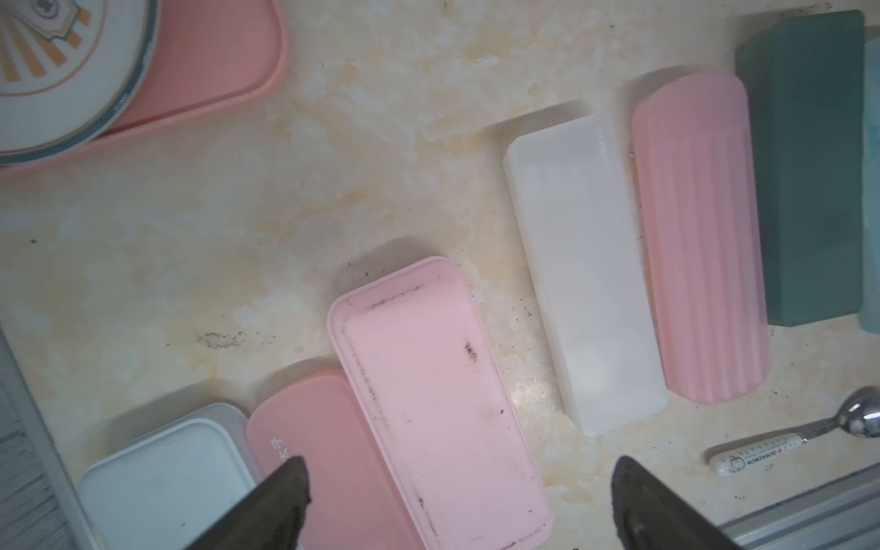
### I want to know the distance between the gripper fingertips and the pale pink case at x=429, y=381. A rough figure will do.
That's about 10 centimetres.

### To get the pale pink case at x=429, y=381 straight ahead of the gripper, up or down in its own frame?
Shift down.

